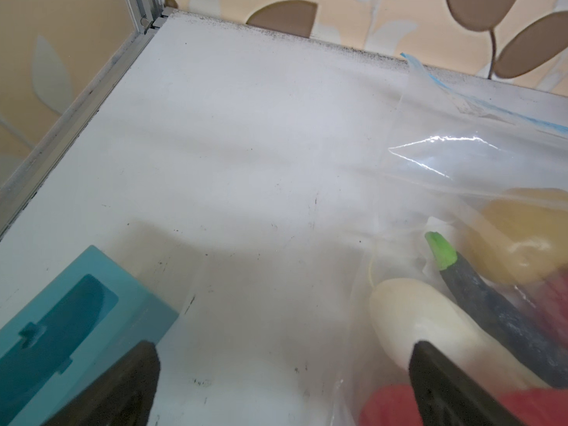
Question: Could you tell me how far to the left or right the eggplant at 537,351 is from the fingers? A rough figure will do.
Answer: Centering the tool tip on the eggplant at 537,351 calls for a sideways translation of 15 centimetres to the right.

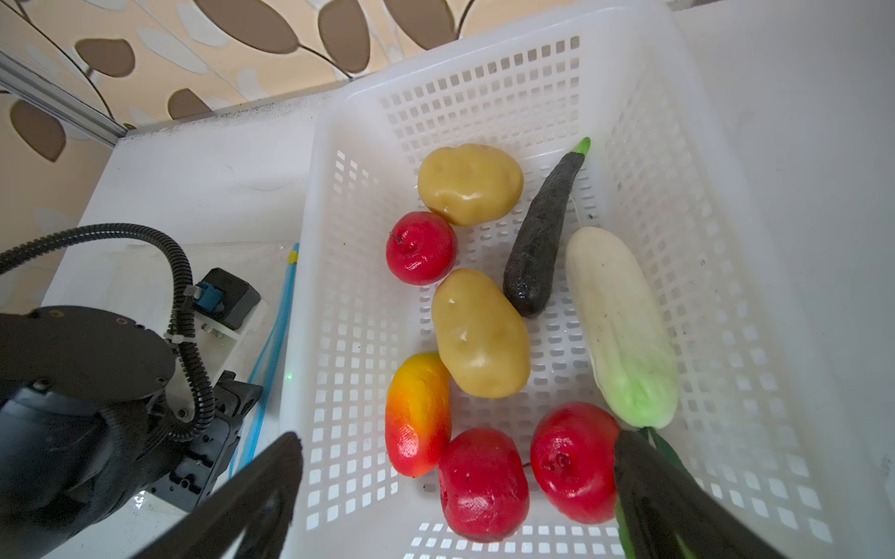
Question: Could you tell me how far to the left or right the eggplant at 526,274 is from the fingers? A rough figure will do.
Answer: Centering the tool tip on the eggplant at 526,274 calls for a sideways translation of 5 centimetres to the right.

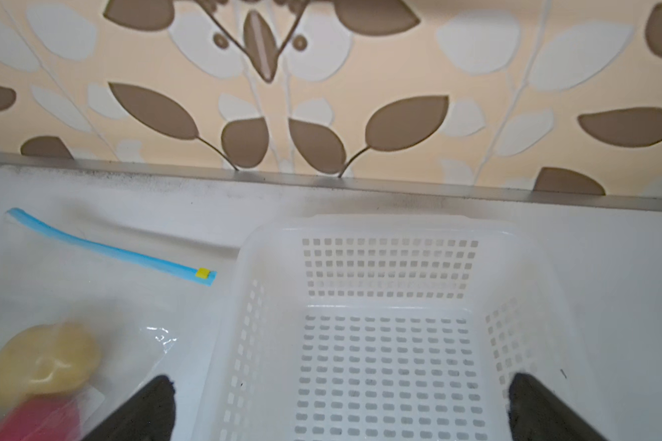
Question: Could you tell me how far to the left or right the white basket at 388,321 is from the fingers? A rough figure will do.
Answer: Centering the tool tip on the white basket at 388,321 calls for a sideways translation of 5 centimetres to the right.

